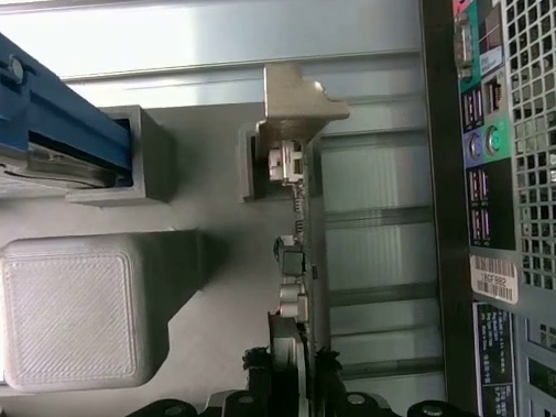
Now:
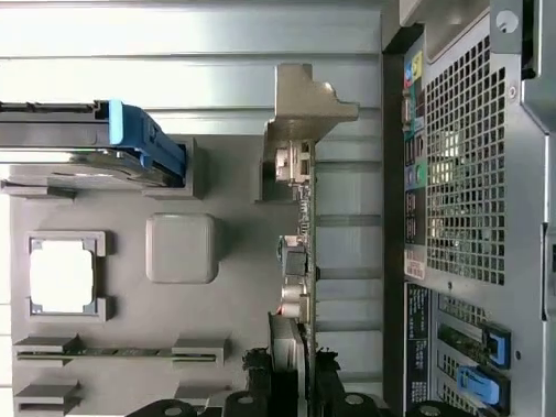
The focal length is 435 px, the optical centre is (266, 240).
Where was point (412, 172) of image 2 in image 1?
[478, 138]
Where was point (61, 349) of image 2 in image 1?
out of view
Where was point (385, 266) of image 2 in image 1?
[442, 280]
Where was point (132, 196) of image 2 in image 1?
[67, 204]
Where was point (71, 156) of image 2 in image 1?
out of view
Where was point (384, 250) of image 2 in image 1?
[440, 257]
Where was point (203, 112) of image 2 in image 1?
[161, 76]
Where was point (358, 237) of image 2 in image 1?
[397, 240]
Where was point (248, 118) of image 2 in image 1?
[227, 79]
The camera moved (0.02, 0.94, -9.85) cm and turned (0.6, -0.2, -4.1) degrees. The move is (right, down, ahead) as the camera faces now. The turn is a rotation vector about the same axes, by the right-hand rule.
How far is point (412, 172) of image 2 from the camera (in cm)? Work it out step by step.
In image 1: (478, 138)
Lens distortion: small
Corrected for the turn = (478, 138) rotated by (-0.6, 0.2, 4.1) degrees = (486, 158)
Shift in x = 486 − 412 = 74 px
Pixels from centre = 486 − 266 = 220 px
Depth = (focal length × move right − pixels from centre × move ahead) ÷ shift = (435 × 0.02 − 220 × (-9.85)) ÷ 74 = (8.7 − (-2167)) ÷ 74 = 2175.7 ÷ 74 = 29.4 cm
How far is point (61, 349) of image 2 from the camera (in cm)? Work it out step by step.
In image 1: out of view, so can't triangulate
Estimated depth ≈ 29.3 cm
